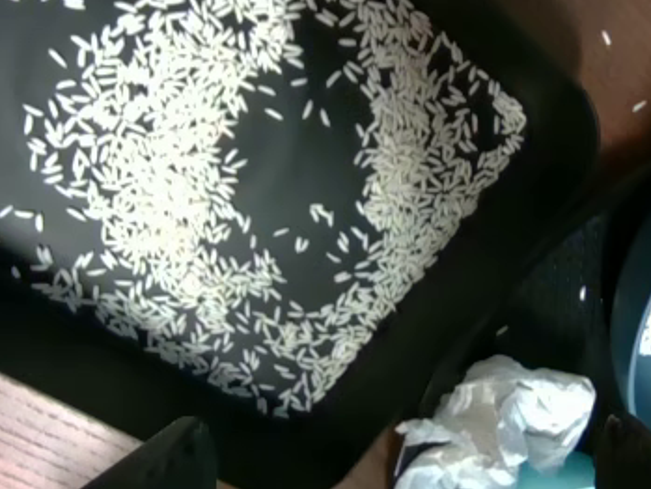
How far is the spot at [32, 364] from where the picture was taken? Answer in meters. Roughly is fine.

About 0.22 m

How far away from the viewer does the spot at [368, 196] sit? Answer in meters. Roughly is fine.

About 0.24 m

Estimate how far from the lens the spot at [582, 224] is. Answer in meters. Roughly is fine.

About 0.24 m

